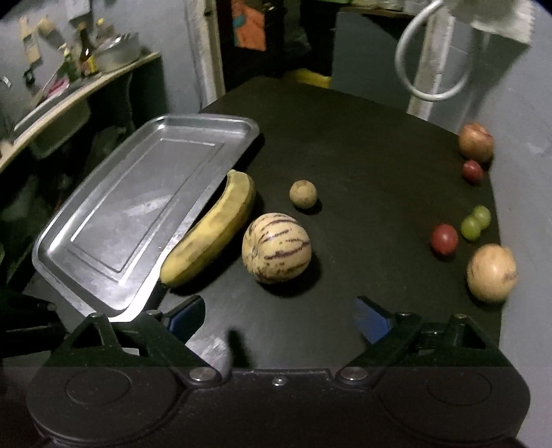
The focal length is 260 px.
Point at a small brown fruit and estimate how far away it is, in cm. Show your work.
Location: (302, 194)
Edges: (300, 179), (306, 209)
Size in pixels = sqrt((306 - 300)**2 + (209 - 179)**2) = 31 px
Actual size ~ 2.9 cm
Depth = focal length * actual size / size in pixels = 260 * 2.9 / 31 = 24.3 cm
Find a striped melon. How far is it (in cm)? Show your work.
Location: (276, 248)
Edges: (276, 212), (276, 283)
Size in pixels = 283 - 212 = 71 px
Actual size ~ 5.2 cm
Depth = focal length * actual size / size in pixels = 260 * 5.2 / 71 = 19.0 cm
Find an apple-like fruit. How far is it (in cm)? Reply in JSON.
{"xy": [475, 142], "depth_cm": 28.4}
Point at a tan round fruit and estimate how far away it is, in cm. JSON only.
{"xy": [491, 272], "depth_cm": 16.3}
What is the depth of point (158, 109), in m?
1.005
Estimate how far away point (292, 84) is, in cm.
44.6
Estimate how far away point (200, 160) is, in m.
0.303
